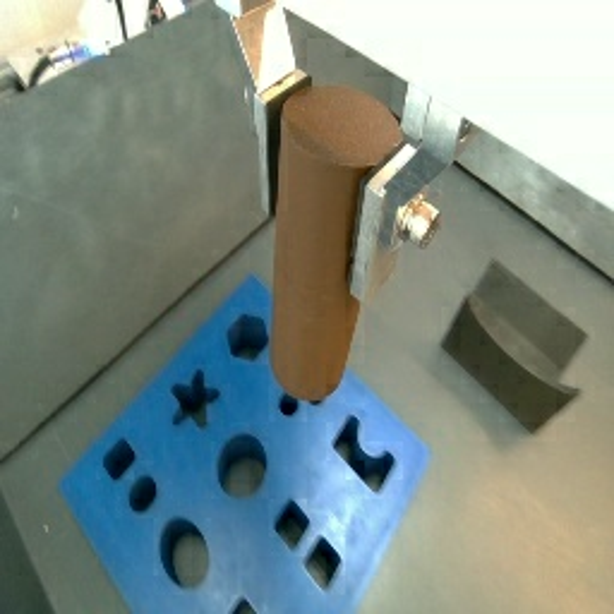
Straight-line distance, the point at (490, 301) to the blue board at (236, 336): 316 mm.
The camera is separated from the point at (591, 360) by 447 mm.
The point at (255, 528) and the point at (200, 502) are 49 mm apart.
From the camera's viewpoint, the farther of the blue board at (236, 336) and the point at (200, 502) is the blue board at (236, 336).
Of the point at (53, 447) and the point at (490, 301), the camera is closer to the point at (53, 447).
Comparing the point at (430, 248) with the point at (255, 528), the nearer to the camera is the point at (255, 528).
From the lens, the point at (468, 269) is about 503 mm away.
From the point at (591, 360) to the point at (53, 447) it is 603 mm.
